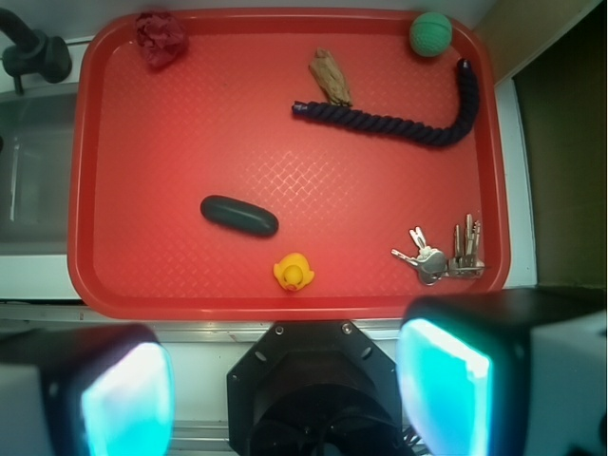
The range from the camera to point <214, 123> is 308mm.
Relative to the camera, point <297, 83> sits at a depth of 313mm.
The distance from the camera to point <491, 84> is 305mm.
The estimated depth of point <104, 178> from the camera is 302mm.
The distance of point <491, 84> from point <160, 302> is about 394mm.
